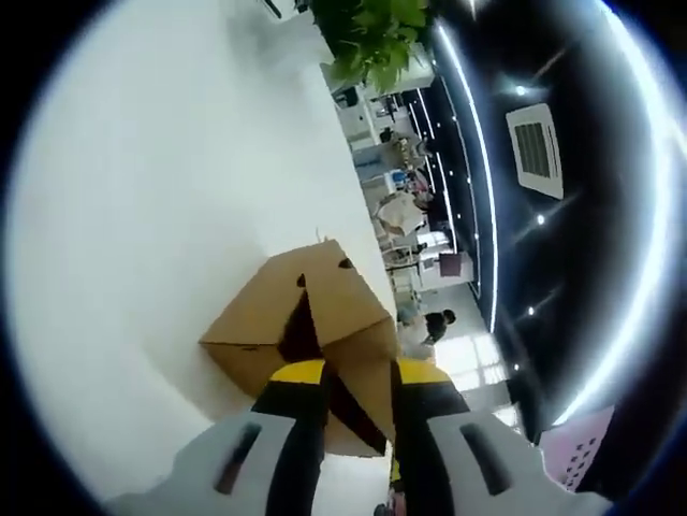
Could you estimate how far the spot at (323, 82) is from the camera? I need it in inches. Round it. 29 inches.
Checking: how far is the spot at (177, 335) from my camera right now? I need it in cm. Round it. 13 centimeters, roughly.
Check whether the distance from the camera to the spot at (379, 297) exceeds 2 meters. No.
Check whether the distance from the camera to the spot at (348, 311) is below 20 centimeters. Yes.
